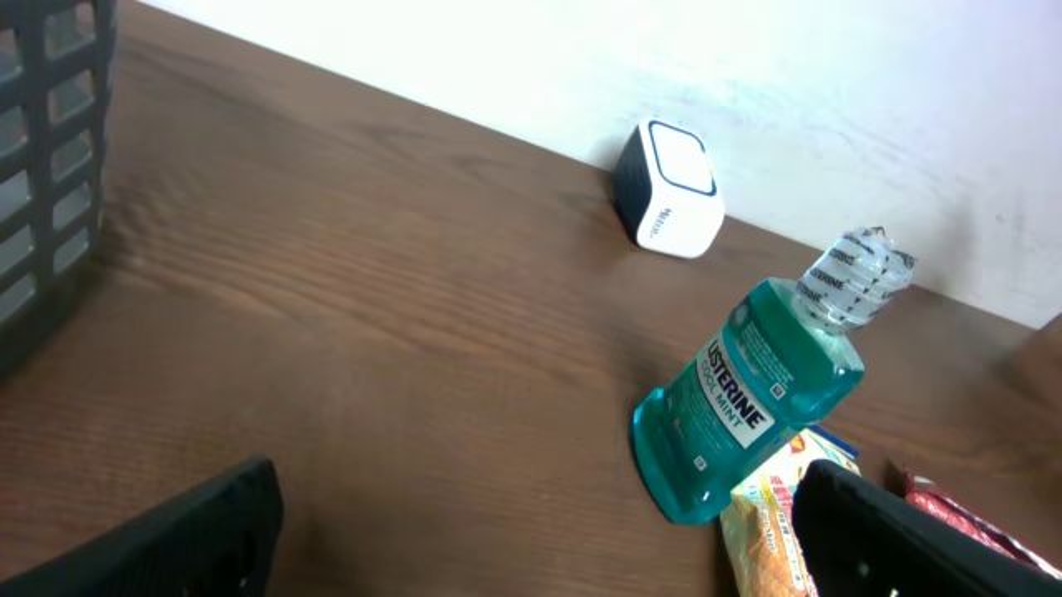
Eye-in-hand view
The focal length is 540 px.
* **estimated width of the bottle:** 6.3 cm
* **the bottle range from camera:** 24.2 cm
